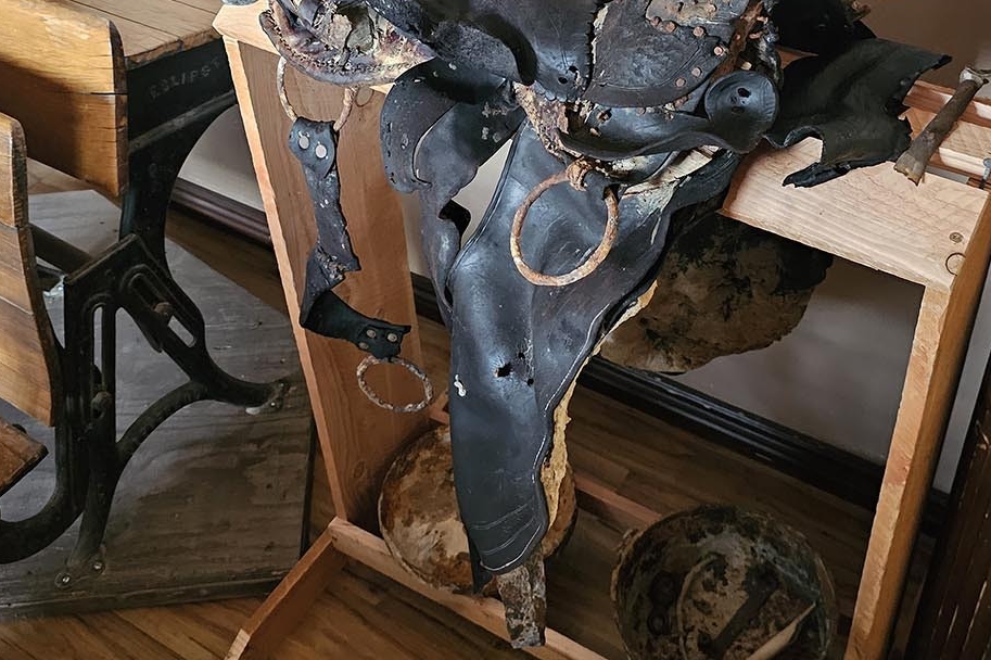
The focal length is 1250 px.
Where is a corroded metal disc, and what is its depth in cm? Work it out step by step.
Location: (719, 297)
Edges: (604, 356), (814, 249)
Span in the image = sqrt((814 - 604)^2 + (356 - 249)^2) = 236 px
Actual span ≈ 24.7 cm
Depth = focal length * actual span / span in the image = 1250 * 24.7 / 236 = 130.8 cm
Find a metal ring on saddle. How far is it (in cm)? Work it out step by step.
Location: (589, 259)
Edges: (525, 278), (610, 185)
Span in the image = sqrt((610 - 525)^2 + (278 - 185)^2) = 126 px
Actual span ≈ 9.0 cm
Depth = focal length * actual span / span in the image = 1250 * 9.0 / 126 = 89.3 cm
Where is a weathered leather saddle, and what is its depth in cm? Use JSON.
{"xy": [558, 86], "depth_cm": 89.7}
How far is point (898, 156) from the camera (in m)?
0.865
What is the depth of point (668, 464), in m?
1.723
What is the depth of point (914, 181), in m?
0.863
